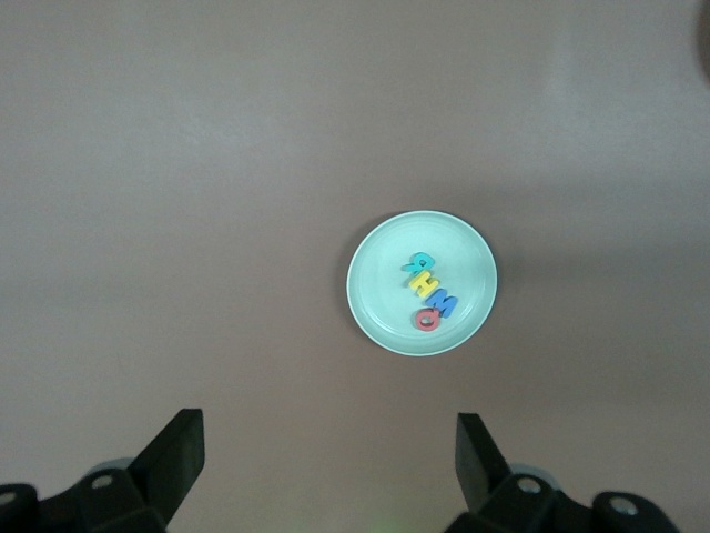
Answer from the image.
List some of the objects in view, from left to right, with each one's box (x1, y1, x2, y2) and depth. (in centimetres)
- light turquoise plate: [346, 211, 497, 356], 59.7 cm
- red letter: [415, 309, 439, 332], 59.9 cm
- blue letter: [426, 289, 458, 318], 59.1 cm

